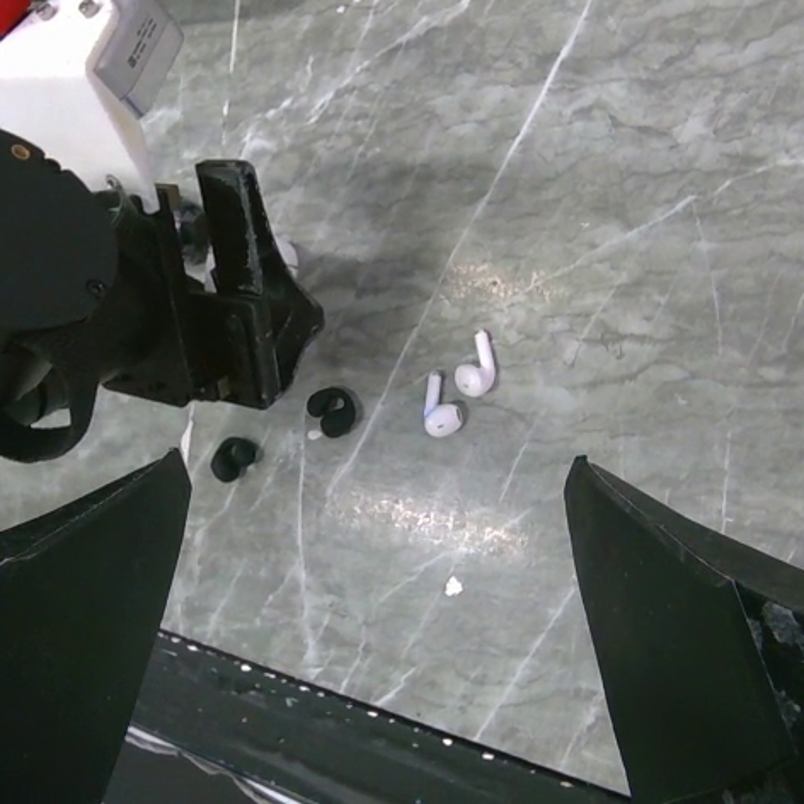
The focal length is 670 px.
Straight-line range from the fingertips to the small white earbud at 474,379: 17 cm.
